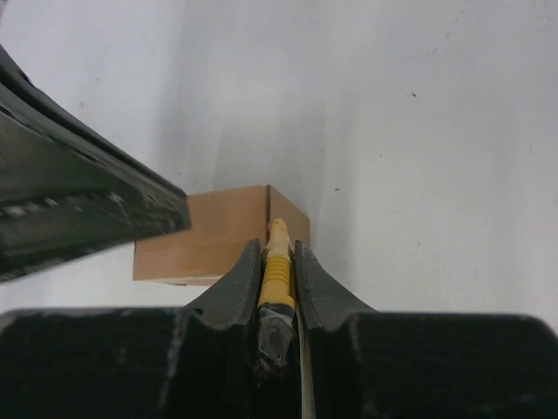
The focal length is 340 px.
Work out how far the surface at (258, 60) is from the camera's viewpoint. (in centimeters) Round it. 39 cm
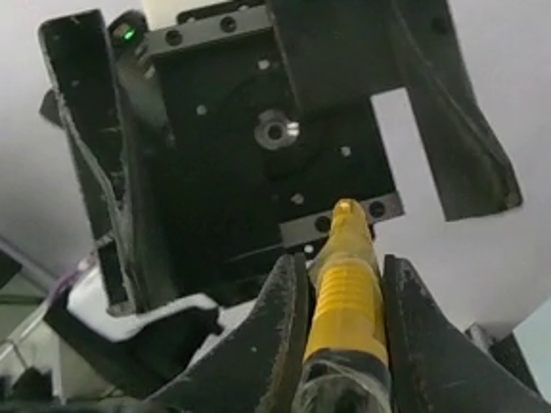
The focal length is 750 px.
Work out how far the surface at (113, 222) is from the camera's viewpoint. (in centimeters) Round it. 20 cm
